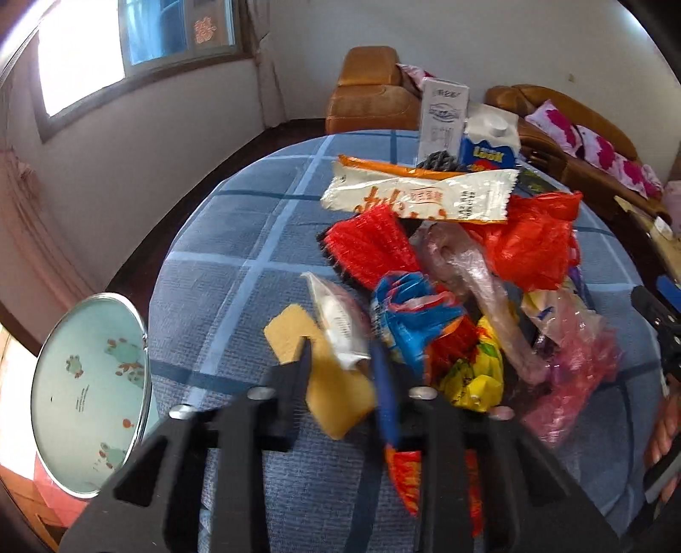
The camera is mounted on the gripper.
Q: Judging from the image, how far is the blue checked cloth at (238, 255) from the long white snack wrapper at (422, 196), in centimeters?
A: 15 cm.
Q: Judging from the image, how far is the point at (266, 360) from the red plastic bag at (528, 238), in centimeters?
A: 15 cm.
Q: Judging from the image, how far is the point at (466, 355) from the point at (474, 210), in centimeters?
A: 8 cm.
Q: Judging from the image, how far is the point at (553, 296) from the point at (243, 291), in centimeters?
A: 21 cm.
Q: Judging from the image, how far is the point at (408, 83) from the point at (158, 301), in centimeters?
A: 142 cm.
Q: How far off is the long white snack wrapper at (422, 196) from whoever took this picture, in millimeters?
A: 134 mm.
